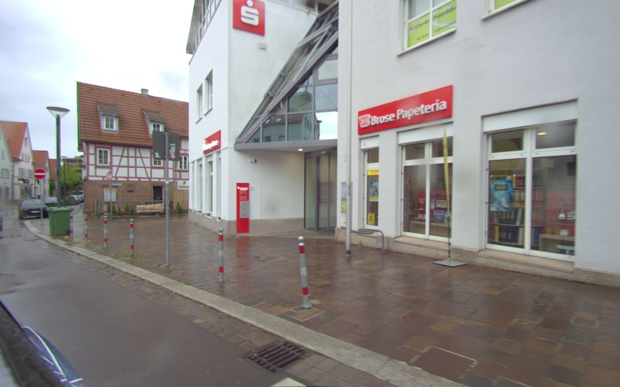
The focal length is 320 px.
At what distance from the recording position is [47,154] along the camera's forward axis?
244ft

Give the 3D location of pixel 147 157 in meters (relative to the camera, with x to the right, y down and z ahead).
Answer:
(-13.09, -2.80, 26.68)

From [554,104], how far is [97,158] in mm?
27573

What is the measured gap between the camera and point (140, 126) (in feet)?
89.9

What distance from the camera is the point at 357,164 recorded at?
933cm

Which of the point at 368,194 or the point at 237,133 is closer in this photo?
the point at 368,194

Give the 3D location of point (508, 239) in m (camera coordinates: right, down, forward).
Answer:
(4.06, 0.92, 6.44)

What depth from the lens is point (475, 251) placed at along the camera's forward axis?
21.2 ft

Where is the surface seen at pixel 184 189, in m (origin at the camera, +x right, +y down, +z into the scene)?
(-11.20, -0.30, 29.97)

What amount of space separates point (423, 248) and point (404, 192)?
1.50 metres

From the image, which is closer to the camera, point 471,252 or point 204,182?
point 471,252

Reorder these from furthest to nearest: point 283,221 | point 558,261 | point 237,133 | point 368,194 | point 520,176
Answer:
point 283,221, point 237,133, point 368,194, point 520,176, point 558,261

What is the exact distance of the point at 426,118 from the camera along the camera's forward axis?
738cm

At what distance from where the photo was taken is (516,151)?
20.0 feet

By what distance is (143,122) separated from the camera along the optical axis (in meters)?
27.9

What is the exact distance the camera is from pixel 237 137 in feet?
38.1

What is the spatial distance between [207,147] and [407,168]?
900 centimetres

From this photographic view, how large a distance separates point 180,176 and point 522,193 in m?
28.1

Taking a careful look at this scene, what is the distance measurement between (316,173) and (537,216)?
8396 mm

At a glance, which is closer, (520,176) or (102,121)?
(520,176)

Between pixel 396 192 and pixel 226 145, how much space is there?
21.3 ft

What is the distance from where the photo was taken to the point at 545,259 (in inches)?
222

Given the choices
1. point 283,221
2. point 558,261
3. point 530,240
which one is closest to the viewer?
point 558,261
